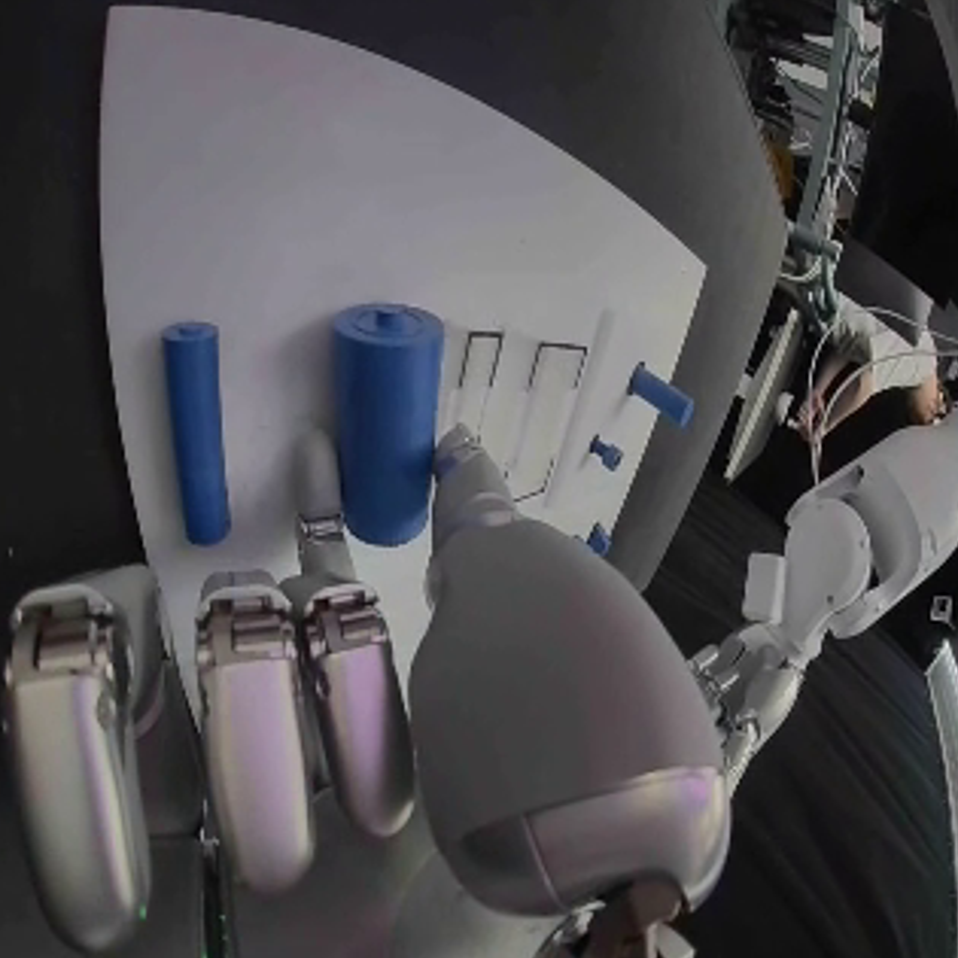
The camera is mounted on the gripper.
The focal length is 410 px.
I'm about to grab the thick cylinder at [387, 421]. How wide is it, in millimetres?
31 millimetres.
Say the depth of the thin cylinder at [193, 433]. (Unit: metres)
0.094 metres.
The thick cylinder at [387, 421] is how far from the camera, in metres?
0.116 metres.
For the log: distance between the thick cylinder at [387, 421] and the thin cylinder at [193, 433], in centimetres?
5.4 centimetres.
